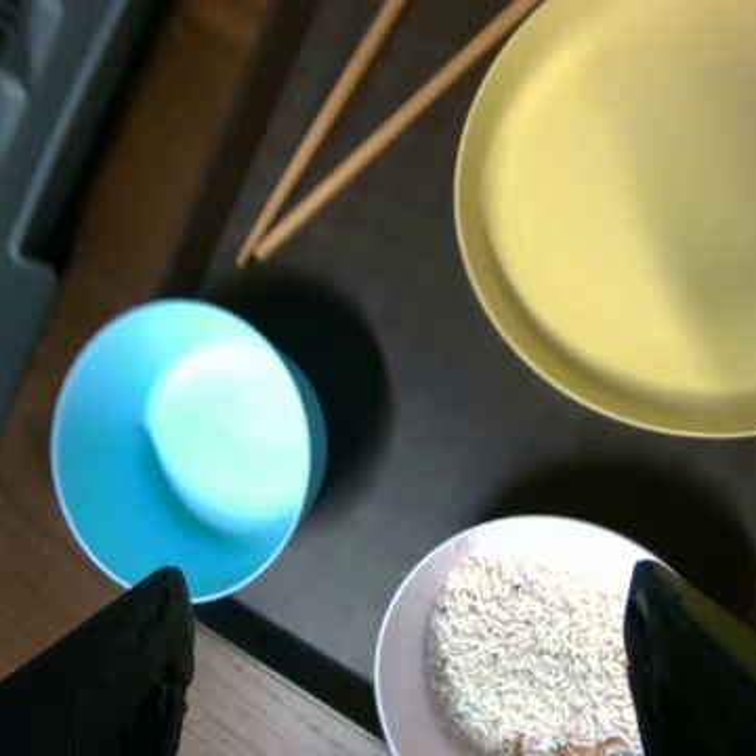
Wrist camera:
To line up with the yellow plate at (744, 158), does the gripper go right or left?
right
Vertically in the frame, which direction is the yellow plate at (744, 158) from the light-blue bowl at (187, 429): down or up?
up
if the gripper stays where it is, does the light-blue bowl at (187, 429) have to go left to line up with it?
no
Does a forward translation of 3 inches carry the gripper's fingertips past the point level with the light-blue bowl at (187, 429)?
no
